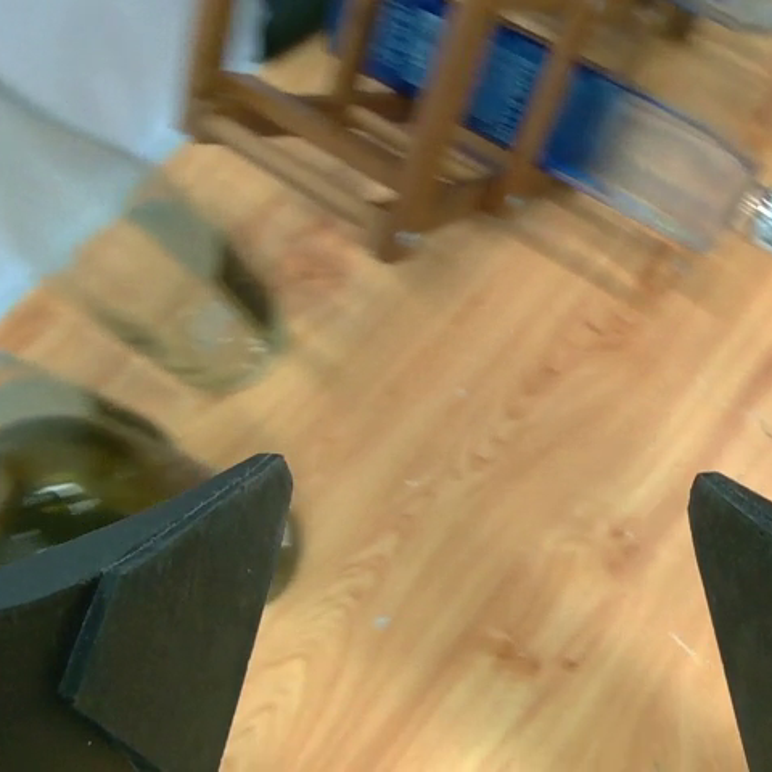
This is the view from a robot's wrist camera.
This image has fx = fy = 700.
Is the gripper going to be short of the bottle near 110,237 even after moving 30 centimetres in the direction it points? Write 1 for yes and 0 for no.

0

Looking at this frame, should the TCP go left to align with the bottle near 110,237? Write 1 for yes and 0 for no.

1

